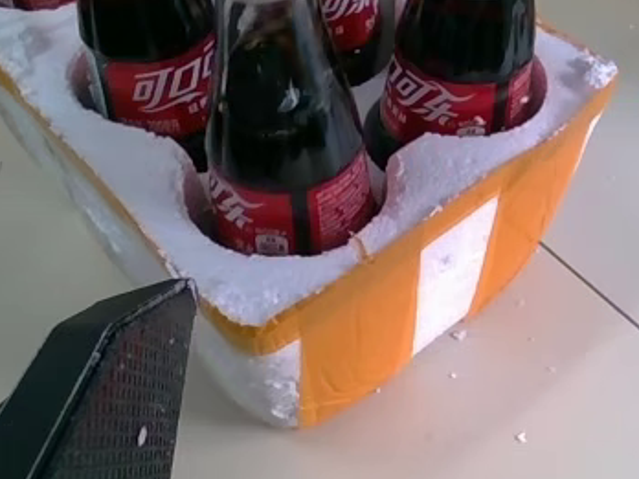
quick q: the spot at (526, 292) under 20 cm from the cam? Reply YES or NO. NO
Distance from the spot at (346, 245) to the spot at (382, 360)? 77 mm
